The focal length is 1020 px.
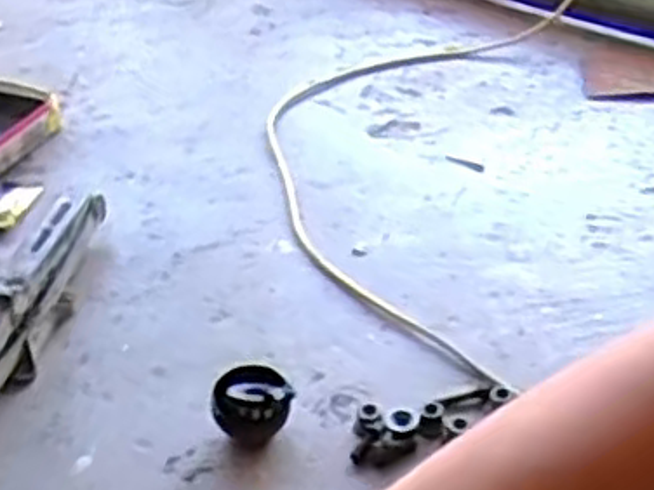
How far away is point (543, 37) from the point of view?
1552 millimetres

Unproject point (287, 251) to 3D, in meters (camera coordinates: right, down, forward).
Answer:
(-0.043, 0.007, 1.131)

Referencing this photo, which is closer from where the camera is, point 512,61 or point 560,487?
point 560,487

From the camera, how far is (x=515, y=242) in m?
1.134

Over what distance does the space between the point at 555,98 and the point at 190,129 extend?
49.4 centimetres

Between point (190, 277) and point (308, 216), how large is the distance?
16.2 cm

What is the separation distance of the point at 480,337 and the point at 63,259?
44.9 centimetres

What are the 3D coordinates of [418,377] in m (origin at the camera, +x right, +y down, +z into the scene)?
(0.086, 0.126, 0.962)

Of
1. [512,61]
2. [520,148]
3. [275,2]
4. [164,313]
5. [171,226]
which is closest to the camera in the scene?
[164,313]

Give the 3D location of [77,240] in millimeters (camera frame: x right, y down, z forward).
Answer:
(-271, -5, 1126)

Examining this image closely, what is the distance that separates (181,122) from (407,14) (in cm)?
45.1

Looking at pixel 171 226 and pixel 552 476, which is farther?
pixel 171 226

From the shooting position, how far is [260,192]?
1.227 meters

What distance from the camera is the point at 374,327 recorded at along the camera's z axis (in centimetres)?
102.2

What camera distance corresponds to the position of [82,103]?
4.727ft

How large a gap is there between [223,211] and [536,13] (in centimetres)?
66.8

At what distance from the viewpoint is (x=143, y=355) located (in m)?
1.015

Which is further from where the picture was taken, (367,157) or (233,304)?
(367,157)

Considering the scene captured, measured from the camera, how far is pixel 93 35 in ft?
5.281

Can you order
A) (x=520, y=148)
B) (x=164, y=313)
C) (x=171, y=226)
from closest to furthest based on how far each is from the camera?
(x=164, y=313)
(x=171, y=226)
(x=520, y=148)

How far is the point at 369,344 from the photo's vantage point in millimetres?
1002

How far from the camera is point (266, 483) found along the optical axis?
2.842ft
